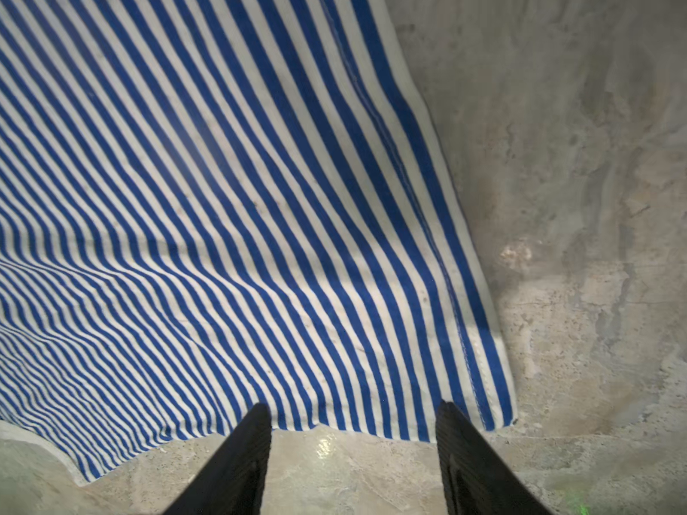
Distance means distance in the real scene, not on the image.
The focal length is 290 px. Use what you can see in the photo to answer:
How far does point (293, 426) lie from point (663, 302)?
17.8 cm

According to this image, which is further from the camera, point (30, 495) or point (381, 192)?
point (30, 495)

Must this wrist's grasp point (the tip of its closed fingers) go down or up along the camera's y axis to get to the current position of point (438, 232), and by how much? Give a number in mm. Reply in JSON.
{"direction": "up", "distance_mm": 58}

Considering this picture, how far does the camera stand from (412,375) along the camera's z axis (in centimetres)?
13.7

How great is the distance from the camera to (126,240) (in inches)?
5.59

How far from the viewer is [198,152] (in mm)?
117

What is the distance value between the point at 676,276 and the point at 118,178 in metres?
0.221

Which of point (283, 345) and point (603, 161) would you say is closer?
point (603, 161)

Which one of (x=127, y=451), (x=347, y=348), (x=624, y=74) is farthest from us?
(x=127, y=451)

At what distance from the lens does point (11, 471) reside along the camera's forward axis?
0.293 meters

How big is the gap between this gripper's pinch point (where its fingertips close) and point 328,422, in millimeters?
78

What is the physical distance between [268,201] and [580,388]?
5.96 inches

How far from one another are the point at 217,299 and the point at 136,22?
0.349ft

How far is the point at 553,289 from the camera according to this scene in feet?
0.356

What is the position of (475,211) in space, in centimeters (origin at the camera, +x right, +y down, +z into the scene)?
(4.8, -1.6, 10.4)

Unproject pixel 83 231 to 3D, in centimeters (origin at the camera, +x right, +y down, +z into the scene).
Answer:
(-12.9, -1.2, 14.7)

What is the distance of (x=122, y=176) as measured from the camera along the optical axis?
0.425ft

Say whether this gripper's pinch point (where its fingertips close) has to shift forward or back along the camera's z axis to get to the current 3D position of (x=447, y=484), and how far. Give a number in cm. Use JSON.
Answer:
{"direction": "back", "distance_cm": 3.3}

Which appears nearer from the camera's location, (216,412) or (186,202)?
(186,202)

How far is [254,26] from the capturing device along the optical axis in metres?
0.095

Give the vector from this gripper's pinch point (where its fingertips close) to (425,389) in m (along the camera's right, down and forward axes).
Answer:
(0.038, 0.010, 0.043)

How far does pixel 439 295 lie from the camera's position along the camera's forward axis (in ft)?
0.387

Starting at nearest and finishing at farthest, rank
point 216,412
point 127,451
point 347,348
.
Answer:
point 347,348, point 216,412, point 127,451

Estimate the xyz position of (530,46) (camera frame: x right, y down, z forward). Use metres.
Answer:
(0.055, -0.058, 0.082)

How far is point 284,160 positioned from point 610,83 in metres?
0.105

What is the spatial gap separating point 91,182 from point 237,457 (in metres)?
0.134

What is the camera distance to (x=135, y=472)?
0.240 meters
